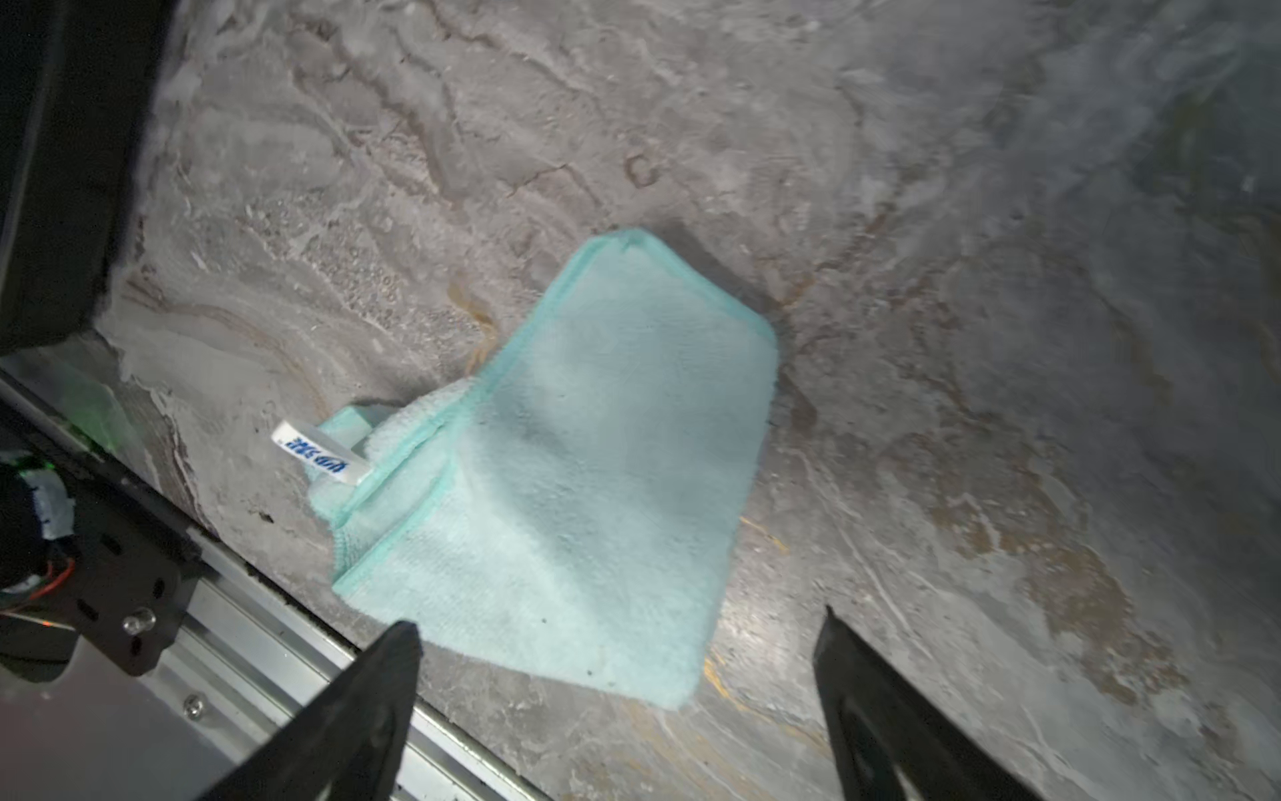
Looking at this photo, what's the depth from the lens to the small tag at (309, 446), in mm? roughly 170 mm
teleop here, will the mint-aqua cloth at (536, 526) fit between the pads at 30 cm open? yes
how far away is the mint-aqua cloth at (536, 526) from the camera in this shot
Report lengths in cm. roughly 15.7 cm
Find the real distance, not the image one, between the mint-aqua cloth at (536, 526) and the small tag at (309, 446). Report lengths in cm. roughly 9.3 cm
